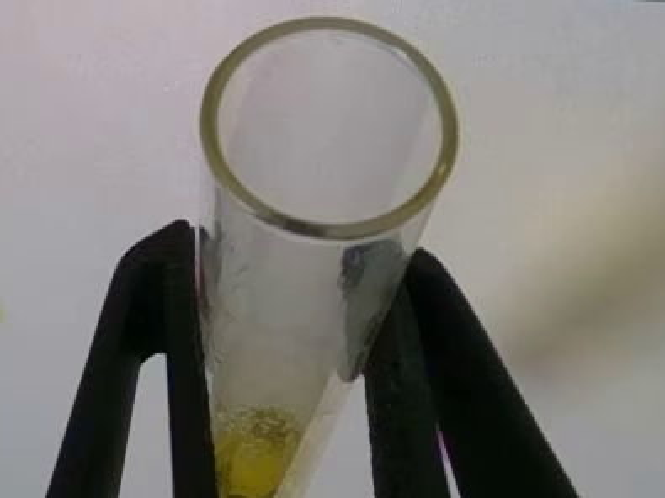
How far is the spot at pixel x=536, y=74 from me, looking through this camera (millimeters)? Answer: 244mm
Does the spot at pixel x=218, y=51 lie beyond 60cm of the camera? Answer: no
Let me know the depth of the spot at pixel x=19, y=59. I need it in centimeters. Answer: 30.4cm
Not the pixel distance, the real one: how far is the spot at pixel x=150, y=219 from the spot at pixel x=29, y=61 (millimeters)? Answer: 57mm
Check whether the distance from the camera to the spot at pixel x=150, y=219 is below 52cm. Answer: yes
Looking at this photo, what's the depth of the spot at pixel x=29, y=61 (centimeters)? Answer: 30.3cm
